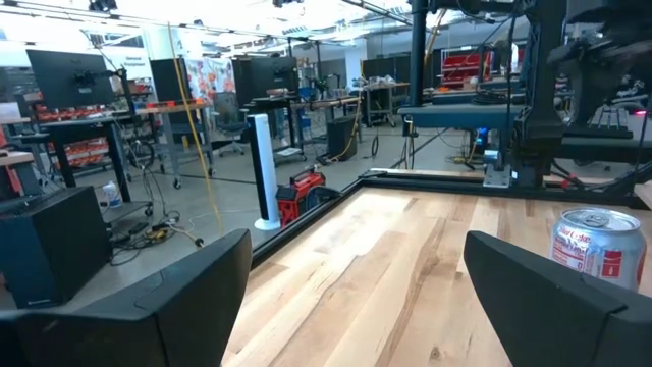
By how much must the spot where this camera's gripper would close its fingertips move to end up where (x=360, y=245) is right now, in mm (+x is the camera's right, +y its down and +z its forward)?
(42, 77, 438)

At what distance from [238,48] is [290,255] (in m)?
5.094

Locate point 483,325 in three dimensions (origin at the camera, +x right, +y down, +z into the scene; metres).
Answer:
(0.164, 0.147, 0.348)

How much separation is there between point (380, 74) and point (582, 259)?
15.425 ft

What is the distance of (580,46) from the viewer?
14.79 inches

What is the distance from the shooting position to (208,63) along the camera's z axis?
14.157 ft

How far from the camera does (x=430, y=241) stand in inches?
21.18

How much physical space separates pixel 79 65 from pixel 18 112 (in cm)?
128.6

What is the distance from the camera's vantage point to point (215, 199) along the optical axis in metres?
3.191

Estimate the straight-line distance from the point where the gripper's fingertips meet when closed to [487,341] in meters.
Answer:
0.295

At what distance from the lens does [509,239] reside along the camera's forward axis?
518 mm

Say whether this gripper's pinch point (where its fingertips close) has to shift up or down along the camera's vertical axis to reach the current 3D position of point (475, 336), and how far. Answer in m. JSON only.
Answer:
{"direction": "down", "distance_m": 0.134}

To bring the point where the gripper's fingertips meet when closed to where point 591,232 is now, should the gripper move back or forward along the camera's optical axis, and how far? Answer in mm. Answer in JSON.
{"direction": "forward", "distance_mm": 177}

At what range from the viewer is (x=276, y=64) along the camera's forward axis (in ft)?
13.102

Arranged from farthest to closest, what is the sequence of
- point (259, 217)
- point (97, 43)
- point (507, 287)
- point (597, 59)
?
point (97, 43) → point (259, 217) → point (597, 59) → point (507, 287)

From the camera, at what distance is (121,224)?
8.913 ft

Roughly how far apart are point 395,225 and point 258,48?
5.006 m

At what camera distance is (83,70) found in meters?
2.152

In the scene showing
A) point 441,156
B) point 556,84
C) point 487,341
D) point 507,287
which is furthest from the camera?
point 441,156

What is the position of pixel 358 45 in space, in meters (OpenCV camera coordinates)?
(0.427, -2.072, 4.812)

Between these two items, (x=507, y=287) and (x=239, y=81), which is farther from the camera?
(x=239, y=81)

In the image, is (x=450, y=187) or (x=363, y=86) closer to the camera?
(x=450, y=187)

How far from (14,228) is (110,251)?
0.670 meters

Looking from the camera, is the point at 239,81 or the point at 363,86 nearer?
the point at 239,81

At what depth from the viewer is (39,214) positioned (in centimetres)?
165.8

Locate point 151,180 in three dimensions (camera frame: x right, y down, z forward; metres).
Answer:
(-2.155, -0.075, 3.981)
